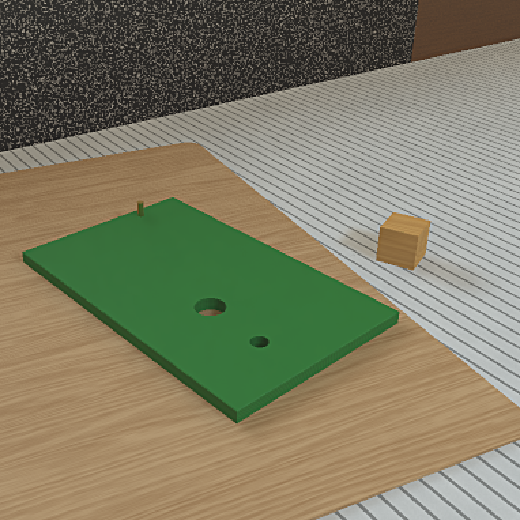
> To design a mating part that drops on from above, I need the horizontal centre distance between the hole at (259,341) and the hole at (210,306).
43 millimetres
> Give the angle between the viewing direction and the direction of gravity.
60°
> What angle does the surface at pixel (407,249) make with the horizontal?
90°
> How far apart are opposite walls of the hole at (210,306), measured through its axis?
19 millimetres
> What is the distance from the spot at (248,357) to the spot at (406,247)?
151 millimetres
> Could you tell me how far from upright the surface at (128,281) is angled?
90°
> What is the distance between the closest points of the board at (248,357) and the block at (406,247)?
50 millimetres
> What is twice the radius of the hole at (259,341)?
11 millimetres
